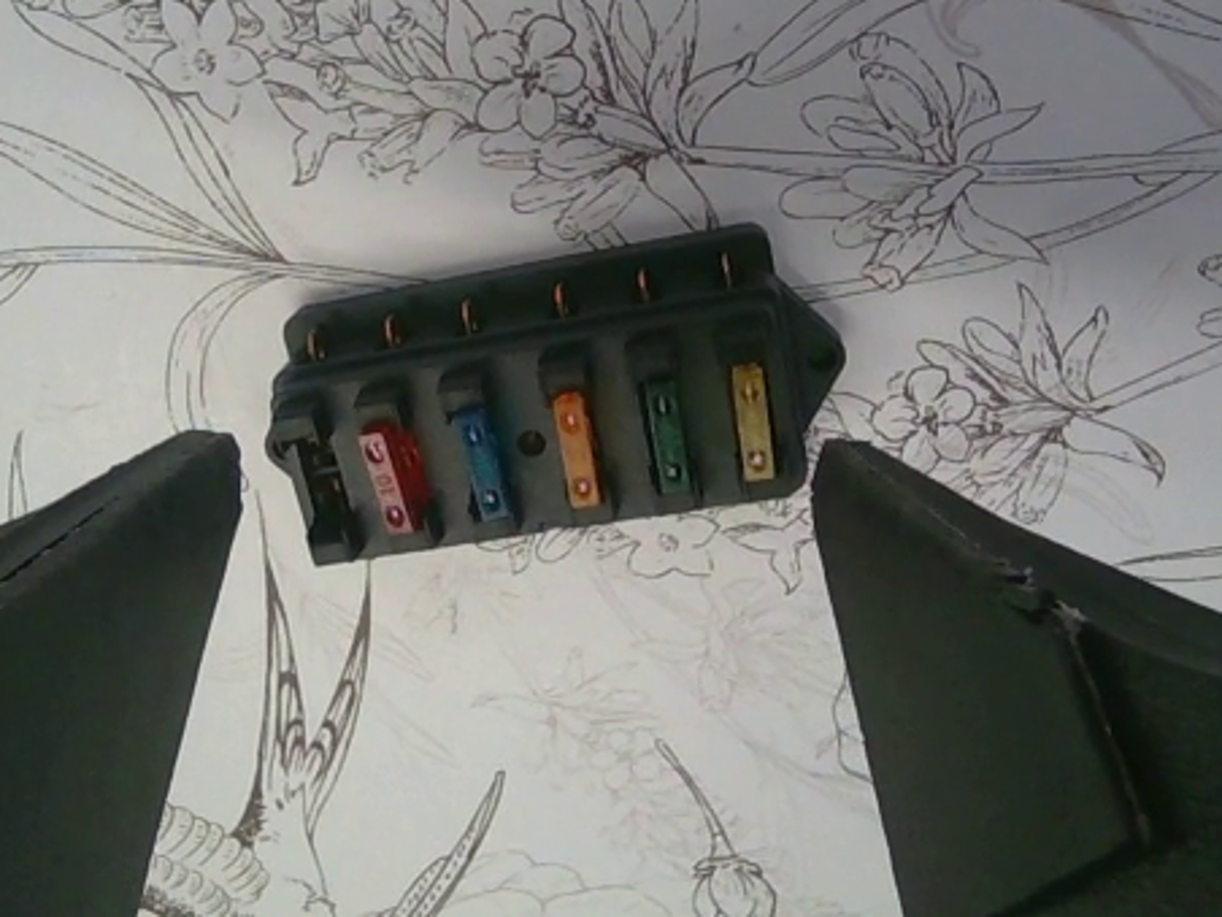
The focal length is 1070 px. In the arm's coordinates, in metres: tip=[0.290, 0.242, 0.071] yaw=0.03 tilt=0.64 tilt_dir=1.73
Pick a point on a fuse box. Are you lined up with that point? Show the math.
Fuse box: pixel (547, 426)
Where the gripper would land if it went straight down: (529, 386)
Error right in the image ≈ 0.004 m
Error up in the image ≈ -0.007 m
Image right, in the arm's axes = (cos(yaw), sin(yaw)) = (cos(0.03), sin(0.03)) = (1.000, 0.030)
Image up, in the arm's axes = (-sin(yaw), cos(yaw)) = (-0.030, 1.000)
Move = error right · image right + error up · image up = 0.004 · (1.000, 0.030) + (-0.007) · (-0.030, 1.000) = (0.004, -0.007) m
New position = tip + move = (0.290, 0.242) + (0.004, -0.007) = (0.294, 0.235) m
Distance to move = √(0.004² + (-0.007)²) = 0.008 m
Lined up (within 0.02 m)? 0.008 < 0.02, so yes
